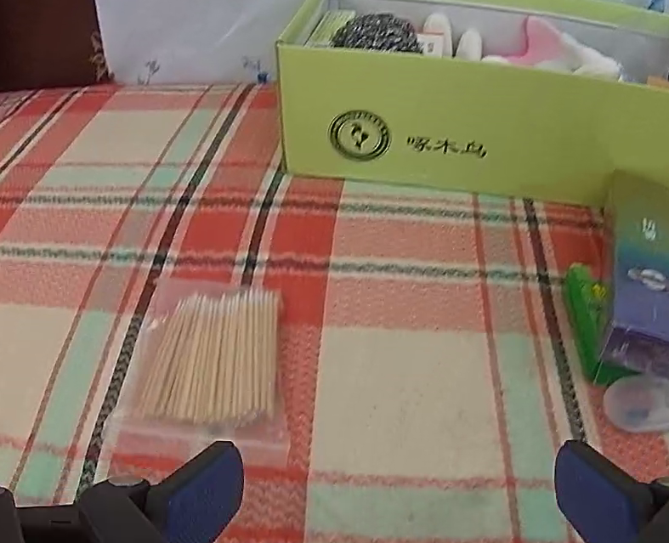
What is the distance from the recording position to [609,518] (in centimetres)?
10.4

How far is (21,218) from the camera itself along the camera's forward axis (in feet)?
1.182

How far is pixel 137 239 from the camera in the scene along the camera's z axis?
345mm

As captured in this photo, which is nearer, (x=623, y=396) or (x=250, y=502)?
(x=250, y=502)

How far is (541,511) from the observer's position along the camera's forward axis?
8.72 inches

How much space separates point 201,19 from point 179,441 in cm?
35.8

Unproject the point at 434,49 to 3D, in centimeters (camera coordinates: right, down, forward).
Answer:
(6.7, -15.4, 41.4)

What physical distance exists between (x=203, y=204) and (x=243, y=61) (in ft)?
0.621

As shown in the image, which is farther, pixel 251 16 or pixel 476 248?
pixel 251 16

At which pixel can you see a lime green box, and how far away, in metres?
[509, 130], 0.341 metres

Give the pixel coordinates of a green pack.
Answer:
(586, 317)

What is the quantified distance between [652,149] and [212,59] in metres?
0.350

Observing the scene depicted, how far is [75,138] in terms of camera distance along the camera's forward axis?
434mm

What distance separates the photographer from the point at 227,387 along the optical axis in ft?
0.872

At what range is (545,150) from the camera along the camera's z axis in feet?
1.135

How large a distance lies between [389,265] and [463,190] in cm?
8.2

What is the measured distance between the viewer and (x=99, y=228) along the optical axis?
13.91 inches

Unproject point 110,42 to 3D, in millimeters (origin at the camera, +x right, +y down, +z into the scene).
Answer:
(-193, -194, 491)

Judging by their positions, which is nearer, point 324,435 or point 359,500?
point 359,500

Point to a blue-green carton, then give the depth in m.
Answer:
(645, 283), 0.257 m
